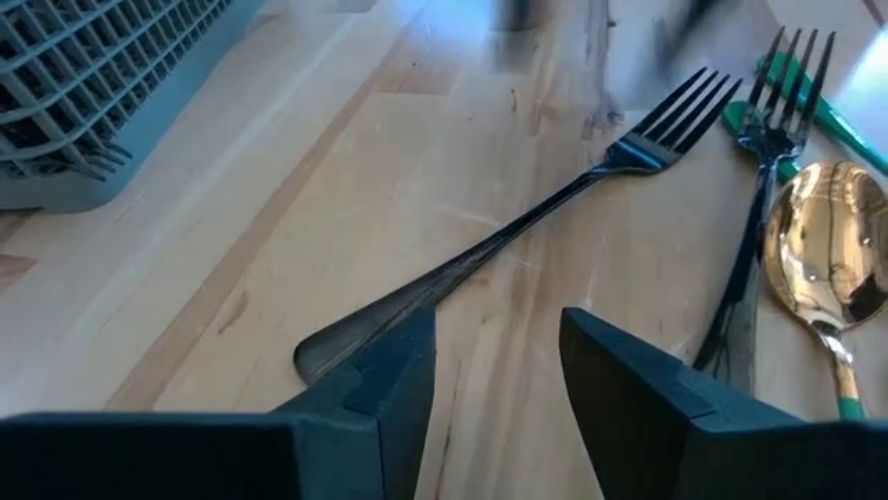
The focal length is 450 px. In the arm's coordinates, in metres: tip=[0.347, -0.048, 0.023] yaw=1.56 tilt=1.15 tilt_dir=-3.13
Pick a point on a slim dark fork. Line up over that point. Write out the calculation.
Slim dark fork: at (641, 153)
Going straight down, the gripper lands at: (488, 386)
Gap right in the picture ≈ 0.069 m
Gap up in the picture ≈ 0.095 m
Picture right, in the arm's axes = (cos(yaw), sin(yaw)) = (cos(1.56), sin(1.56)) = (0.011, 1.000)
Picture up, in the arm's axes = (-sin(yaw), cos(yaw)) = (-1.000, 0.011)
Move = gap right * picture right + gap up * picture up = 0.069 * (0.011, 1.000) + 0.095 * (-1.000, 0.011) = (-0.094, 0.070) m
New position = tip + move = (0.347, -0.048) + (-0.094, 0.070) = (0.253, 0.022) m
Distance to move = sqrt((-0.094)^2 + 0.070^2) = 0.117 m
Lined up already (within 0.02 m)? 0.117 >= 0.02, so no
